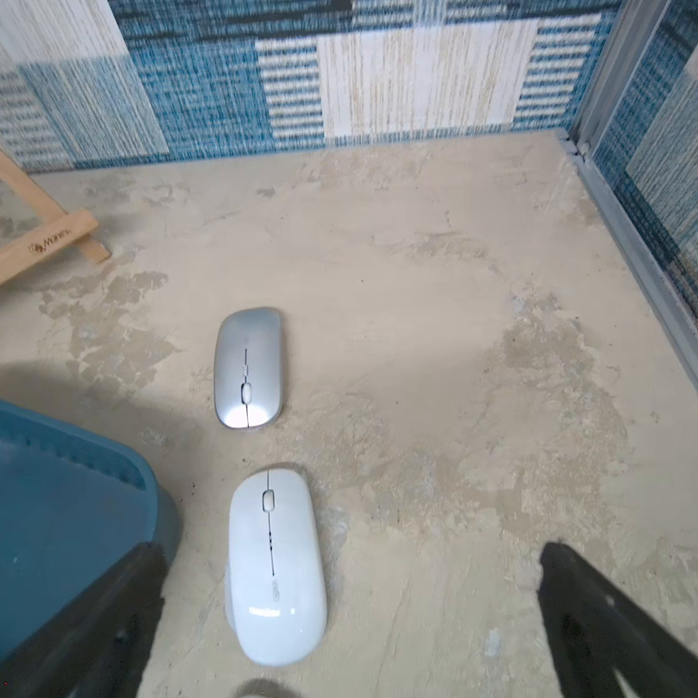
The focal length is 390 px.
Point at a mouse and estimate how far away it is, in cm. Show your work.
Pixel: (274, 563)
Edges: (226, 572), (321, 562)
Span in pixels = √((321 − 226)² + (572 − 562)²) = 96 px
True span ≈ 6.0 cm
Distance = focal length × true span ÷ span in pixels = 390 × 6.0 ÷ 96 = 24.4 cm
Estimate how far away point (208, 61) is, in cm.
45.5
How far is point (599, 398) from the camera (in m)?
0.33
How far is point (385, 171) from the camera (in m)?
0.48
